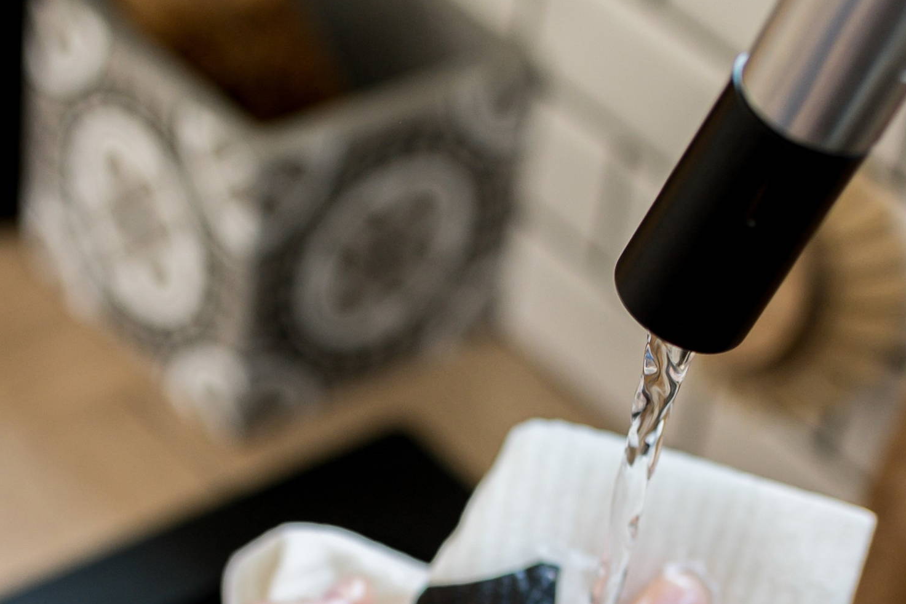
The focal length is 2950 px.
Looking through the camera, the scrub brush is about seventy-three centimetres away.
